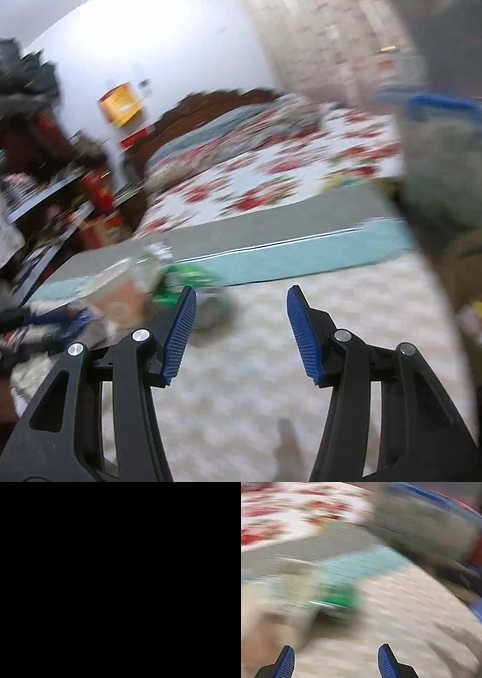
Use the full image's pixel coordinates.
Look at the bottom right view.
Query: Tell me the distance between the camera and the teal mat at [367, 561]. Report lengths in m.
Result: 0.441m
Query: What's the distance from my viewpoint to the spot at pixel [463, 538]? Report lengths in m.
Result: 0.570m
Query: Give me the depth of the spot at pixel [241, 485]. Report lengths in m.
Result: 1.060m
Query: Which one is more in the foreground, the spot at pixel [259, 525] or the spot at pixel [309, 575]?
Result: the spot at pixel [309, 575]
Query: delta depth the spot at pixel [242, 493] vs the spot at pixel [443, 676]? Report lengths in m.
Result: 0.837m
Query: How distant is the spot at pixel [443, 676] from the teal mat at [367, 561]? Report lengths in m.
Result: 0.296m
